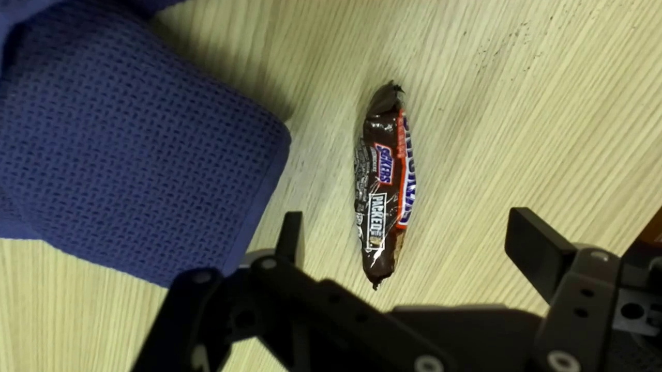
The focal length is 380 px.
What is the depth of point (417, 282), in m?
0.27
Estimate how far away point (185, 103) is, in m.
0.18
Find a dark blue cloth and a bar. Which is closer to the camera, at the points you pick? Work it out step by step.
Dark blue cloth: pixel (129, 145), depth ≈ 18.1 cm
Bar: pixel (383, 191), depth ≈ 21.5 cm
Comparison: 18.1 < 21.5
Closer to the camera: dark blue cloth
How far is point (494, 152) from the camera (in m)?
0.23
